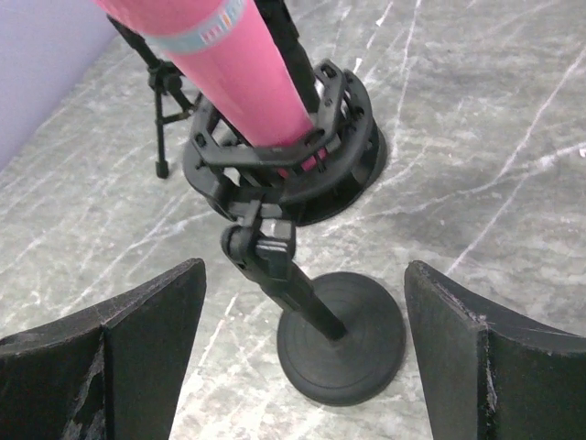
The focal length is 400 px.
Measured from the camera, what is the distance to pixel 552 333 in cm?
7.5

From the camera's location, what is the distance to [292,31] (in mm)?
295

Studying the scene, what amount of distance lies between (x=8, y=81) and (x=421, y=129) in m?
0.644

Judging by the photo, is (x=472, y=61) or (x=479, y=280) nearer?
(x=479, y=280)

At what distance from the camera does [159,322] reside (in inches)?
4.36

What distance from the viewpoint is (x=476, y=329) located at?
0.261ft

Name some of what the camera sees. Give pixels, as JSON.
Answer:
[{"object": "black shock mount", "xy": [292, 156]}, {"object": "pink microphone", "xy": [218, 63]}]

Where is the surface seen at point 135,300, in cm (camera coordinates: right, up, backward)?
(-4.0, -2.0, -10.4)

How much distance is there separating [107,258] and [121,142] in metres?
0.189

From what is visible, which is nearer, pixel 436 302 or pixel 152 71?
pixel 436 302

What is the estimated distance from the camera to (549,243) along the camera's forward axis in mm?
312

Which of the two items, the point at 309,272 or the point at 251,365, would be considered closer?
the point at 251,365

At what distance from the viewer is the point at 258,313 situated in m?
0.377

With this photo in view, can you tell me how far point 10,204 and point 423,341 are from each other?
2.176ft

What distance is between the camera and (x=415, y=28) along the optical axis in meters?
0.489

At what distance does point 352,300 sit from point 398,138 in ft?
0.606

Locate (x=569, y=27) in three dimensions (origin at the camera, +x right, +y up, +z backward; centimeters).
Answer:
(30.0, 20.9, -40.7)

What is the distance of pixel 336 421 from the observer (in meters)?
0.308
